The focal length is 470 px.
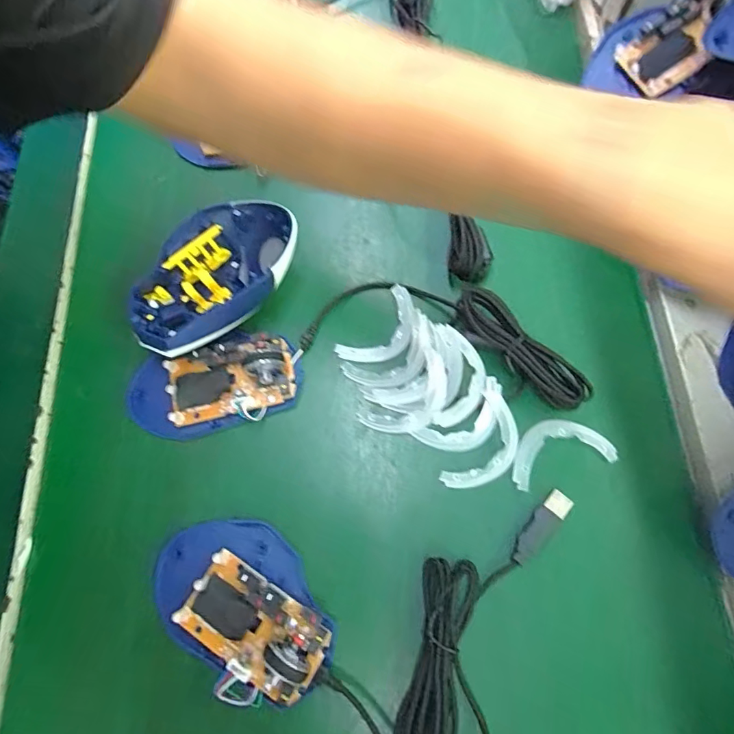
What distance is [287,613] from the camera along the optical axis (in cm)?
25.6

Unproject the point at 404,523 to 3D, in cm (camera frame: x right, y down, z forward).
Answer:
(2.2, 9.3, 27.7)

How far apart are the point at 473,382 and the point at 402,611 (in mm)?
138

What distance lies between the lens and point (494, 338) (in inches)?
11.44

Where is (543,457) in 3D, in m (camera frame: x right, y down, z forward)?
(0.107, 0.055, 0.281)

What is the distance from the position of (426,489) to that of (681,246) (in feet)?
0.64

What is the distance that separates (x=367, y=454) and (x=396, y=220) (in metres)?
0.17

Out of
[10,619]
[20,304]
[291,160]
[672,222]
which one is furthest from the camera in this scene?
[20,304]

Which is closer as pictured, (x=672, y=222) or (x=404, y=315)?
(x=672, y=222)

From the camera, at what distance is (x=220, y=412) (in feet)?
0.97

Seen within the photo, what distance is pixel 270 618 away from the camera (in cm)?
25.5

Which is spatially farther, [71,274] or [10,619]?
[71,274]

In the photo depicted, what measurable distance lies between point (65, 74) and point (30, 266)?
0.635 ft

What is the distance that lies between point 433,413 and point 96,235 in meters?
0.27

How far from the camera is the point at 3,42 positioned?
0.534ft

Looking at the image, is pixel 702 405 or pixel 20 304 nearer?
pixel 702 405

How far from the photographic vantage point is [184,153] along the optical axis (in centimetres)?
35.5

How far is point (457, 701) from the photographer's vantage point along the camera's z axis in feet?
0.79

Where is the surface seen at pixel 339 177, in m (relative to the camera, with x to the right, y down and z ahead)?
(-0.012, -0.085, 0.209)

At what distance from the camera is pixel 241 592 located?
259 mm

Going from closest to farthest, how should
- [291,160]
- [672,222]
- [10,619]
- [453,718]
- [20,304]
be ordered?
[672,222] < [291,160] < [453,718] < [10,619] < [20,304]

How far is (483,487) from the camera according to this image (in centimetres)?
27.7

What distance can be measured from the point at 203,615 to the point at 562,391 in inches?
9.57
